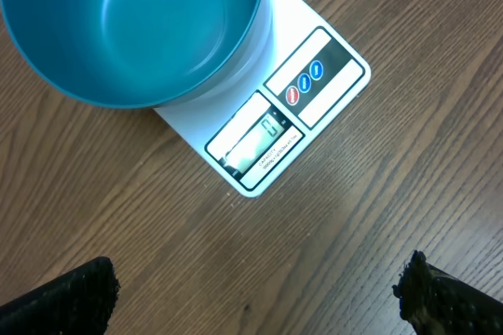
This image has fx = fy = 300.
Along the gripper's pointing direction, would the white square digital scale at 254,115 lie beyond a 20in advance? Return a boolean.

false

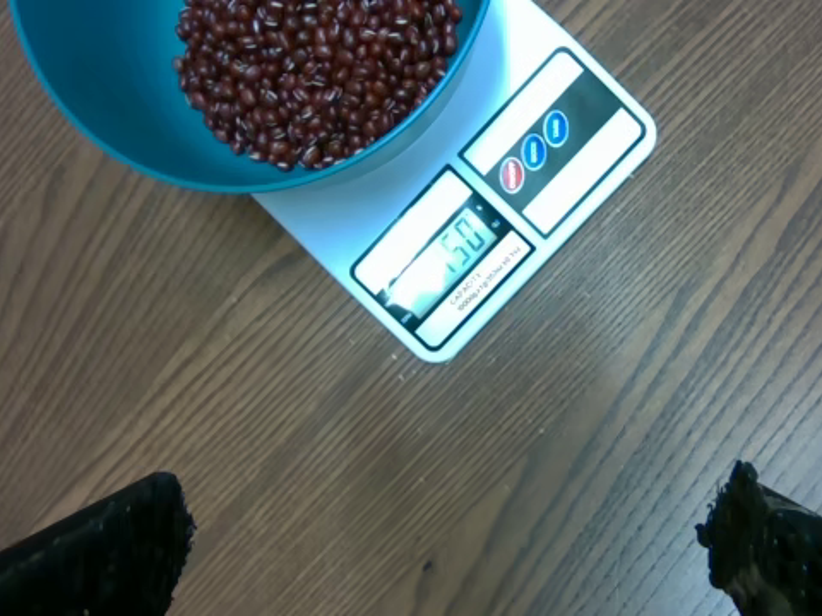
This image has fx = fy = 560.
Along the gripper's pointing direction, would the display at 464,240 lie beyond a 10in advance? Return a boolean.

false

